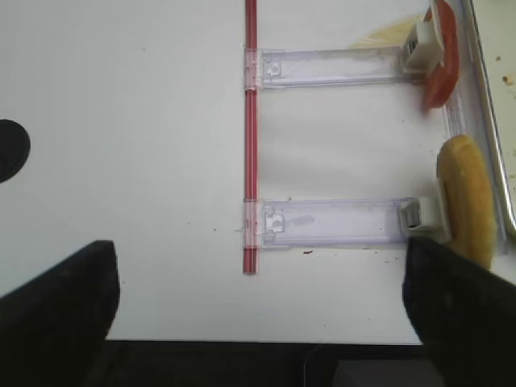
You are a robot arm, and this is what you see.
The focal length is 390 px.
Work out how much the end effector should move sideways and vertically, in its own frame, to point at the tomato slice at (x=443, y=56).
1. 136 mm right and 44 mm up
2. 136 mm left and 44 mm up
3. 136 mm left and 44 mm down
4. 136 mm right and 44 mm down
1

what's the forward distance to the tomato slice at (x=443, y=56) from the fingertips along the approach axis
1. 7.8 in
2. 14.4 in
1

